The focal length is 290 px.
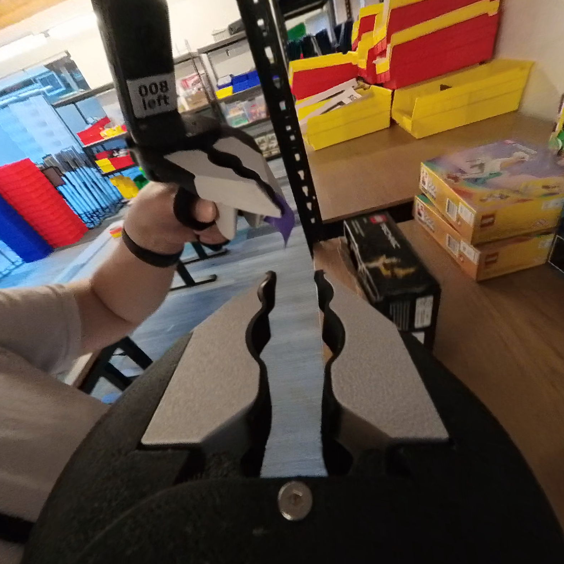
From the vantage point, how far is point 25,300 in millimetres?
364

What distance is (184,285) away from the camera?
116.40 inches

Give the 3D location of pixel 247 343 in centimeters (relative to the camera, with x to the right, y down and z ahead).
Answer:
(-1.0, 2.0, 9.0)

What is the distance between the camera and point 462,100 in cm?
75.8

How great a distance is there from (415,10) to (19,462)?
1.173 m

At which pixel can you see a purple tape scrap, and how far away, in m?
[281, 222], 0.196 m

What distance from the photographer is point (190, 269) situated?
127.06 inches

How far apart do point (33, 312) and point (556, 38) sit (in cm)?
110.3

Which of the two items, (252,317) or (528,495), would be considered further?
(252,317)

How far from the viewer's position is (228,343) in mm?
91

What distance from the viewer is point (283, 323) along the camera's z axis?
2.121m

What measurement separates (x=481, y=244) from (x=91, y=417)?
0.512 m

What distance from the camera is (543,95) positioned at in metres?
0.693

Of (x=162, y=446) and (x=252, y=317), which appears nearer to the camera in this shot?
(x=162, y=446)

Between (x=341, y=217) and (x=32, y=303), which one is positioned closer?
(x=32, y=303)

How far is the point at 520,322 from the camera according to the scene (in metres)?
0.299

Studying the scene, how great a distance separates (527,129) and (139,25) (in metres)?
0.835

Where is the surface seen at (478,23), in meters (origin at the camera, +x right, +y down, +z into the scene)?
(0.535, -0.686, 0.786)
